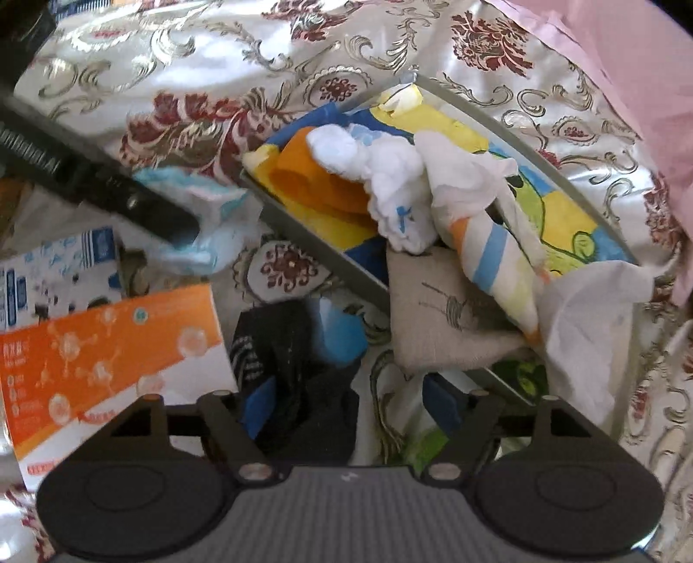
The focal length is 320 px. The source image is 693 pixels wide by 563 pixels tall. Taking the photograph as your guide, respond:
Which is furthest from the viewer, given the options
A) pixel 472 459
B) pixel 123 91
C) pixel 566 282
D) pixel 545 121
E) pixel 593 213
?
pixel 545 121

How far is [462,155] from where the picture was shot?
7.60 inches

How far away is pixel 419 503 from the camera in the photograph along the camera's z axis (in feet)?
0.155

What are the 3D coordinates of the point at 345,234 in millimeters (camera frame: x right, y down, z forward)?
(-3, -49, 230)

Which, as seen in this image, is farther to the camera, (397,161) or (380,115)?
(380,115)

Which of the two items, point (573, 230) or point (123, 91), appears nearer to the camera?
point (123, 91)

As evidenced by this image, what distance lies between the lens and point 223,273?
0.632 ft

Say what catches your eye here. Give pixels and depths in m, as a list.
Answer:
- orange-and-white pack (107, 346): 0.113 m
- blue cloth (340, 336): 0.168 m
- black sock (286, 360): 0.140 m

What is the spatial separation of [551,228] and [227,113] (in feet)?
1.072

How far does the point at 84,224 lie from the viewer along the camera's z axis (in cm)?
14.4

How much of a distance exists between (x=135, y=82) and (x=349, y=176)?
9.04 inches

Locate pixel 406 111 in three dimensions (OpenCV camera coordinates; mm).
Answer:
(60, -206, 300)

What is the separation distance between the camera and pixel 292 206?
20.6 centimetres

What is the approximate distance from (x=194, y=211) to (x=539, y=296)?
184 mm

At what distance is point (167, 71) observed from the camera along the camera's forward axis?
20.8 cm

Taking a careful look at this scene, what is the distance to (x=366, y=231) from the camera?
235 mm

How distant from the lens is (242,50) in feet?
0.837

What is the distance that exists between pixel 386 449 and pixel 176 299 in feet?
0.454
